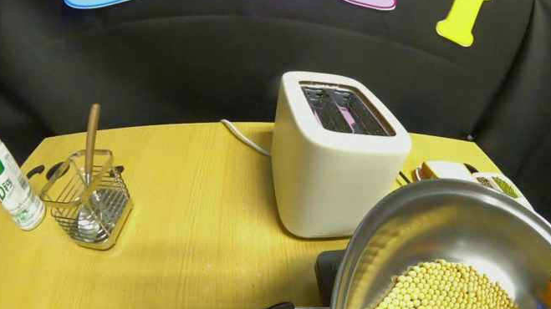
Q: Which is nearer to the camera, would you say: the steel pot at (471,236) or the wooden table at (162,270)?
(A) the wooden table
(B) the steel pot
A: B
Q: Tell me how far it is between the white toaster at (334,153) and the steel pot at (471,236).
(A) 24.4 centimetres
(B) 16.2 centimetres
A: B
Q: Distance of the white toaster at (334,153) from the lens?
(A) 88.3 centimetres
(B) 12.6 centimetres
(C) 46.1 centimetres
(D) 24.1 centimetres
A: D
Q: Looking at this photo, is the spot at (327,257) or the spot at (402,304) farther from where the picture was taken?
(A) the spot at (402,304)
(B) the spot at (327,257)
A: B
Q: Estimate the distance from the camera to the spot at (105,307).
(A) 33.1 centimetres
(B) 21.3 centimetres
A: B
